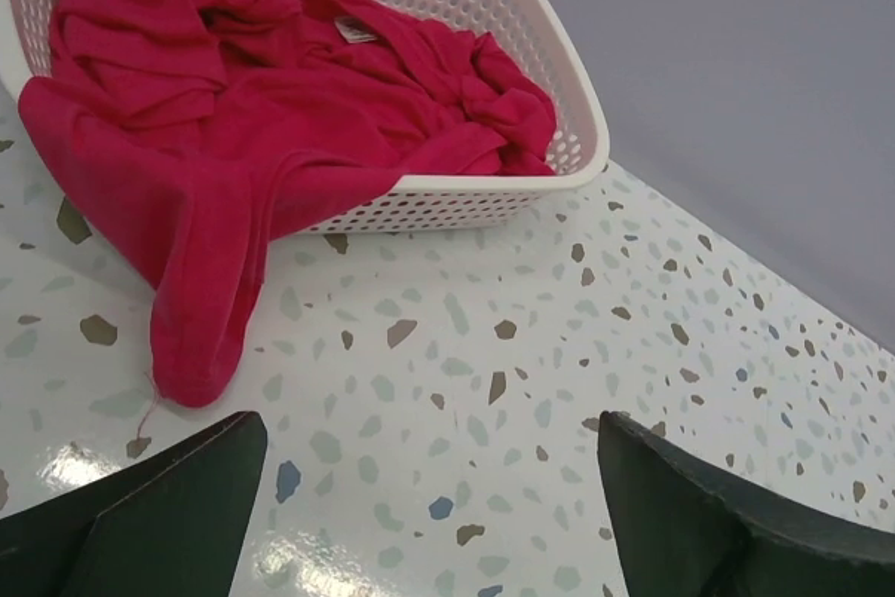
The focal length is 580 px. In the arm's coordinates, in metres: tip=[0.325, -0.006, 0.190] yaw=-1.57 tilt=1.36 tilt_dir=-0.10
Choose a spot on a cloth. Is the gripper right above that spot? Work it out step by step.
Cloth: at (208, 119)
Going straight down, the gripper lands at: (294, 533)
Offset right in the picture: about -0.088 m
Offset up in the picture: about 0.237 m
Picture right, in the arm's axes = (cos(yaw), sin(yaw)) = (cos(-1.57), sin(-1.57)) = (0.001, -1.000)
Picture up, in the arm's axes = (-sin(yaw), cos(yaw)) = (1.000, 0.001)
Move = offset right * picture right + offset up * picture up = -0.088 * (0.001, -1.000) + 0.237 * (1.000, 0.001) = (0.237, 0.088) m
Target = tip + move = (0.325, -0.006) + (0.237, 0.088) = (0.562, 0.082) m
Length of the move = sqrt(0.237^2 + 0.088^2) = 0.253 m
Lined up (within 0.02 m)? 0.253 >= 0.02, so no
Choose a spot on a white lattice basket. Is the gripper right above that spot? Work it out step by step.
White lattice basket: at (502, 3)
Going straight down, the gripper lands at: (294, 533)
Offset right in the picture: about 0.098 m
Offset up in the picture: about 0.403 m
Picture right, in the arm's axes = (cos(yaw), sin(yaw)) = (cos(-1.57), sin(-1.57)) = (0.001, -1.000)
Picture up, in the arm's axes = (-sin(yaw), cos(yaw)) = (1.000, 0.001)
Move = offset right * picture right + offset up * picture up = 0.098 * (0.001, -1.000) + 0.403 * (1.000, 0.001) = (0.403, -0.098) m
Target = tip + move = (0.325, -0.006) + (0.403, -0.098) = (0.728, -0.104) m
Length of the move = sqrt(0.403^2 + (-0.098)^2) = 0.415 m
Lined up (within 0.02 m)? 0.415 >= 0.02, so no
